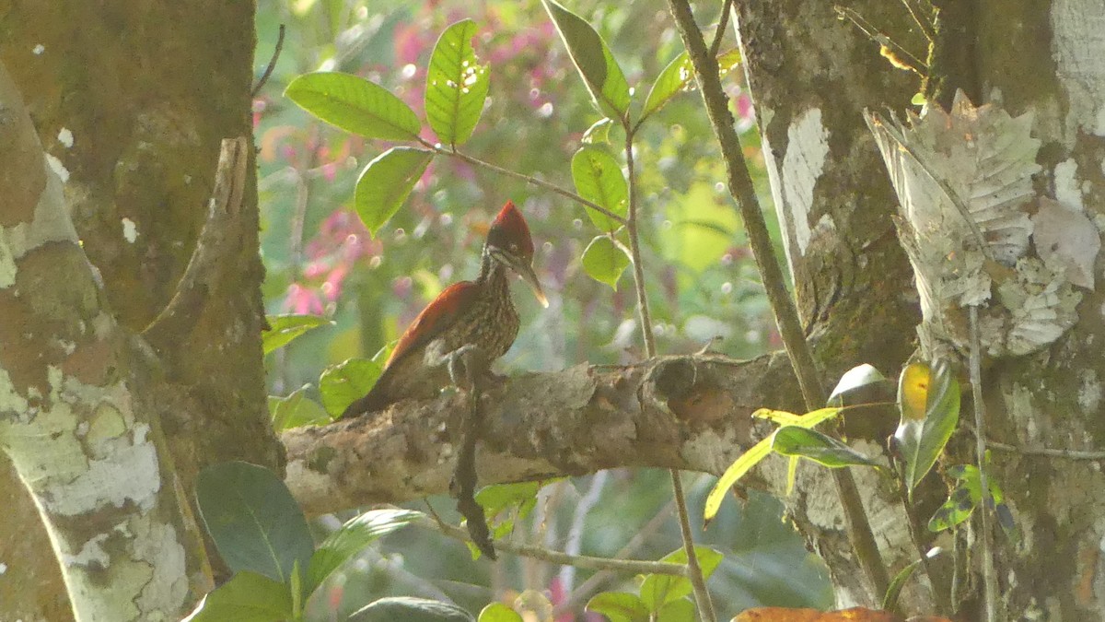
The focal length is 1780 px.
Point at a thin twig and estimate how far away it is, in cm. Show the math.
Position in the image: (648, 348)
Edge pixels: (622, 123), (706, 618)
Size in pixels = √((706 - 622)² + (618 - 123)²) = 502 px
True size ≈ 50.0 cm
Distance from the camera = focal length · true size / size in pixels = 1780 · 50.0 / 502 = 177.3 cm
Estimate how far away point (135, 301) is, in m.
1.829
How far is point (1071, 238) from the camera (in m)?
1.409
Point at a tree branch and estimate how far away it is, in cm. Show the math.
Position in the image: (543, 429)
Edge pixels: (287, 469), (796, 390)
Size in pixels = √((796 - 287)² + (469 - 390)²) = 515 px
True size ≈ 56.1 cm
Distance from the camera = focal length · true size / size in pixels = 1780 · 56.1 / 515 = 193.9 cm
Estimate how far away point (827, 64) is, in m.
1.809
